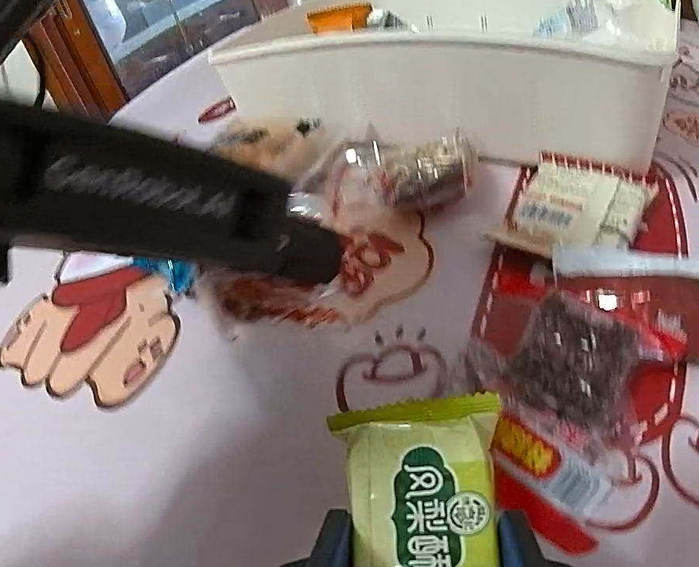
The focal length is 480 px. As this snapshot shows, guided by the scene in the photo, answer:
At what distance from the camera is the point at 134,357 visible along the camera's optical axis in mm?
247

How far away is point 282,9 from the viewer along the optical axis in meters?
0.727

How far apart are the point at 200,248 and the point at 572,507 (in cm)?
13.5

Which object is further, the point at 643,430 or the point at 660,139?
the point at 660,139

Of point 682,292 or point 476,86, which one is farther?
point 476,86

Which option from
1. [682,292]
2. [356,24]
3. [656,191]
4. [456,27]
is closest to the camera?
[682,292]

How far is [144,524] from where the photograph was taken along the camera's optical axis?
0.173 meters

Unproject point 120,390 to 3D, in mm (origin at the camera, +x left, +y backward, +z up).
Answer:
(124, -232, -50)

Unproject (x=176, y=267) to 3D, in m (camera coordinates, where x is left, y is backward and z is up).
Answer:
(0.096, -0.255, 0.013)

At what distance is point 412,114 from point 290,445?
0.205 metres

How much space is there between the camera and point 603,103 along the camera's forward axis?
20.6cm

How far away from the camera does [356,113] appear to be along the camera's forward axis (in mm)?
304

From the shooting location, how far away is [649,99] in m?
0.191

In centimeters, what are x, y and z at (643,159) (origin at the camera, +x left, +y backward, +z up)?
(-15.3, -22.1, 7.7)

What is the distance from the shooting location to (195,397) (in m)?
0.213

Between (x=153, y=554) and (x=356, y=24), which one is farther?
(x=356, y=24)

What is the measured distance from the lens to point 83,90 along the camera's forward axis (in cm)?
118.0

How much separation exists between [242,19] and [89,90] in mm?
858

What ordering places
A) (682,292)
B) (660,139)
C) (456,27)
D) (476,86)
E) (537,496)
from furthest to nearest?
1. (456,27)
2. (660,139)
3. (476,86)
4. (682,292)
5. (537,496)

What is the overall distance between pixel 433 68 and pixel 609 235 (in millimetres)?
132

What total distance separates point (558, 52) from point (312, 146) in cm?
14.4

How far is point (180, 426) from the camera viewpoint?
0.203m

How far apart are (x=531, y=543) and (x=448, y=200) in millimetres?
205
